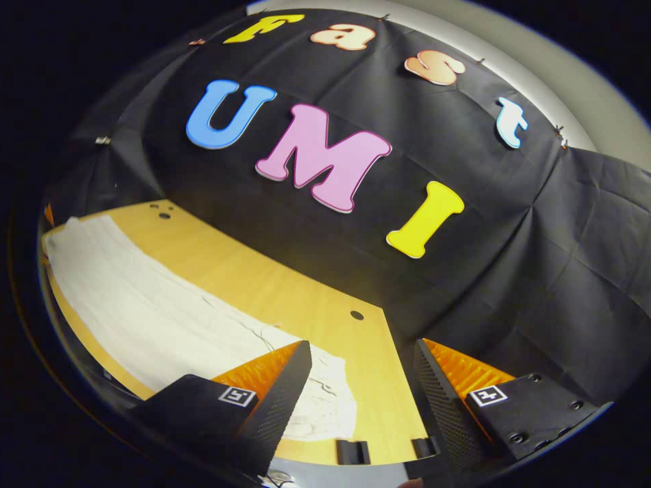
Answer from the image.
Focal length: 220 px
**Question:** What is the true 3D distance from pixel x=304, y=229 to pixel x=249, y=132? No need to be exact. Reply in plain English.
**Answer:** My estimate is 0.47 m.

**Question:** camera to pixel x=401, y=99 distance pls
No need to be exact. Reply in plain English.
**Answer:** 0.56 m from the camera.

**Question:** Pixel x=249, y=132 — depth? No need to be exact. Reply in plain English.
**Answer:** The camera is 0.67 m from pixel x=249, y=132.

**Question:** How long would a straight line from pixel x=253, y=169 to pixel x=401, y=99 be? No need to be exact. Reply in plain English.
**Answer:** That's roughly 0.60 m.

**Question:** Tell me if pixel x=304, y=229 is nearer to the camera than 1.3 m.
**Answer:** Yes.

**Question:** Which object has the greater depth, pixel x=342, y=188 or pixel x=293, y=259? Reply in plain English.
**Answer:** It's pixel x=293, y=259.

